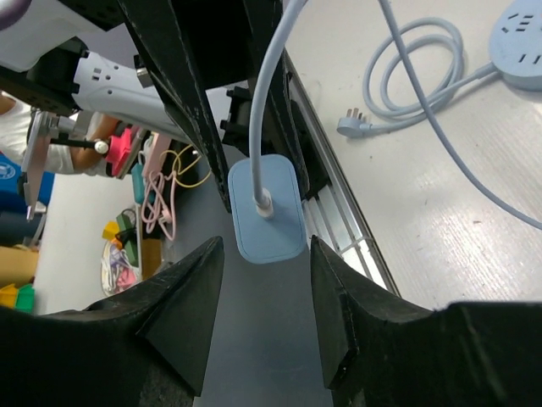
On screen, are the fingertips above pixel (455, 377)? Yes.
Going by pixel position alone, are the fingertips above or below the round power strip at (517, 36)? The fingertips appear below the round power strip at (517, 36) in the frame.
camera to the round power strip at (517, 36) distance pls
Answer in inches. The distance between the camera and the round power strip at (517, 36) comes out to 12.4 inches.
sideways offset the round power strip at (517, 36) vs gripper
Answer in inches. To line the gripper up with the round power strip at (517, 36), it needs to move 9.2 inches right.
